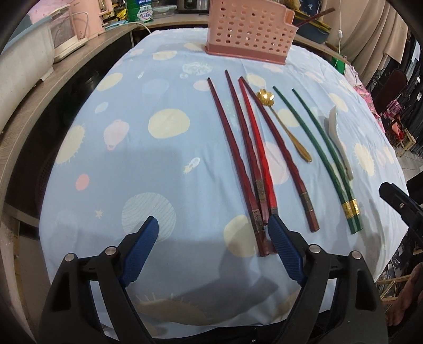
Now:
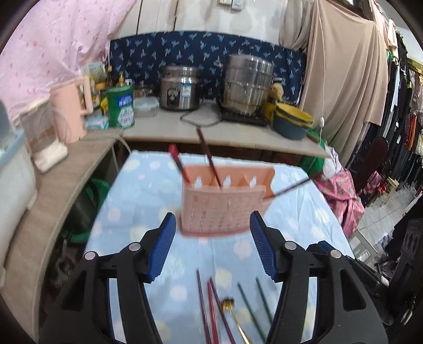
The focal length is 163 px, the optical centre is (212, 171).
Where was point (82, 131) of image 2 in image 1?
[100, 28]
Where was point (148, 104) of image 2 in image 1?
[166, 7]
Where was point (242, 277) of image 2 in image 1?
[277, 84]
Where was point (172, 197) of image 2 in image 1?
[197, 40]
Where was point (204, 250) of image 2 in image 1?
[232, 61]
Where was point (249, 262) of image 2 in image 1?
[282, 76]
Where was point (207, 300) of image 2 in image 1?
[240, 92]
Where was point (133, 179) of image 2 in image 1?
[157, 37]
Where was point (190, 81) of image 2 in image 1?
out of view
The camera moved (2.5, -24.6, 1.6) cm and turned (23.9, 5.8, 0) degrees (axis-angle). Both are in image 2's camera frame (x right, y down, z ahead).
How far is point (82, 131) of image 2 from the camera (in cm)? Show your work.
Match in image 1: (100, 28)
Lens distortion: too large to triangulate
Estimated depth ≈ 49.2 cm
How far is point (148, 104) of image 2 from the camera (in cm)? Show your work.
Match in image 1: (166, 7)
Lens distortion: too large to triangulate
Estimated depth ≈ 74.3 cm
